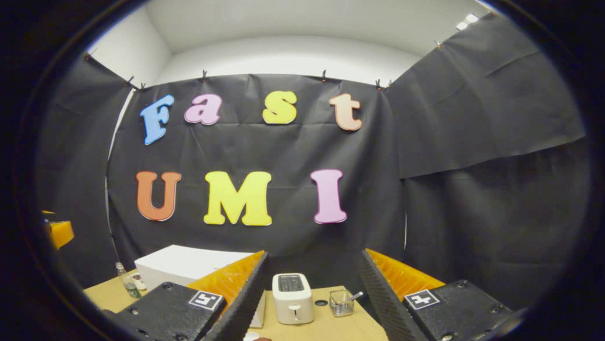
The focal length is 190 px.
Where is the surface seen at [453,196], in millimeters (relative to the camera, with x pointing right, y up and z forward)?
(636, -113, 588)

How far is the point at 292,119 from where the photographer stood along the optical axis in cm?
103.0

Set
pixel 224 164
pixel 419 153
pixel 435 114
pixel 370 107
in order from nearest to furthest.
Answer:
pixel 435 114, pixel 419 153, pixel 224 164, pixel 370 107

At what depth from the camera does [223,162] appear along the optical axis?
930 mm

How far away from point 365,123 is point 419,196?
56.9 cm

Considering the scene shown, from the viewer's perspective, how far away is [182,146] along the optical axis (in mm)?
895

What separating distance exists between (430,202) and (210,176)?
3.658 feet

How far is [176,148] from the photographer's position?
88.1 centimetres

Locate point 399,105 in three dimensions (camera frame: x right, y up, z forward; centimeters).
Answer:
(59.3, 46.1, 97.1)

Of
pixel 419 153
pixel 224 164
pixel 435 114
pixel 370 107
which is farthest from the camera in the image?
pixel 370 107

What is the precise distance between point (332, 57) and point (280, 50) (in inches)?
17.22

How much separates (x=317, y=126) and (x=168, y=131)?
900 millimetres

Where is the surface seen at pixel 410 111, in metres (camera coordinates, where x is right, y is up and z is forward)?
(0.608, 0.392, 0.877)

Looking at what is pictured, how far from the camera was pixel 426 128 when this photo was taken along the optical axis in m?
0.764

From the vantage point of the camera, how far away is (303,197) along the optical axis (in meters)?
0.926

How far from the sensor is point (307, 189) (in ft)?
3.084

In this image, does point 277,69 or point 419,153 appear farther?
point 277,69

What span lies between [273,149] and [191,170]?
18.69 inches

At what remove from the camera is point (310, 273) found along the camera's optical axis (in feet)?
2.707

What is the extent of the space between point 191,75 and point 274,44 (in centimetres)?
76.2

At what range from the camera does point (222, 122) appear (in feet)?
3.209

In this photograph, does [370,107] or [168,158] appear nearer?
[168,158]

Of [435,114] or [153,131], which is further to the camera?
[153,131]
